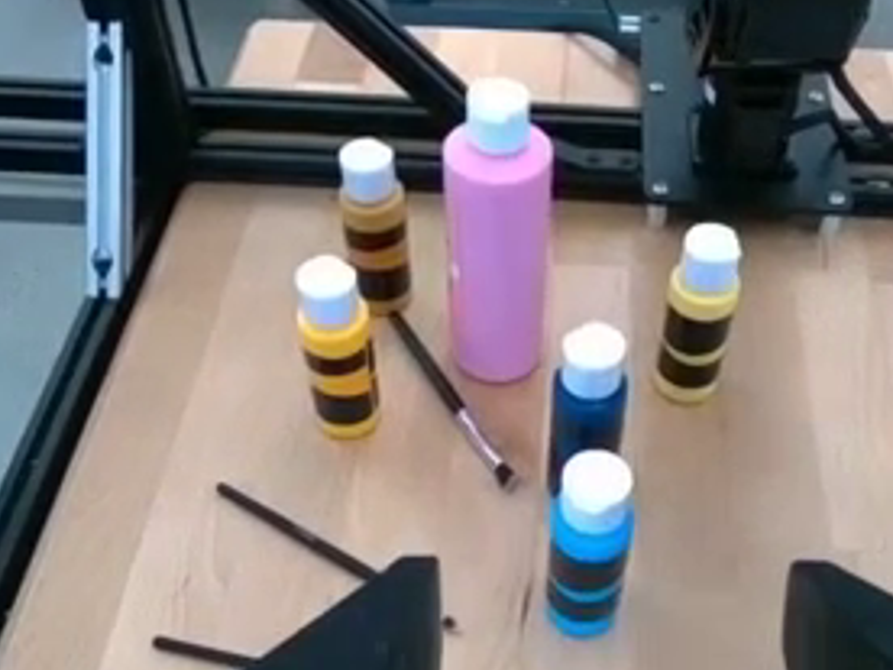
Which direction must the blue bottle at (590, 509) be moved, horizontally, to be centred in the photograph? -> left
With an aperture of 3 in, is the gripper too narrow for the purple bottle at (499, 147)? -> no
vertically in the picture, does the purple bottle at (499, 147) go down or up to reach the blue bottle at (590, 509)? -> down
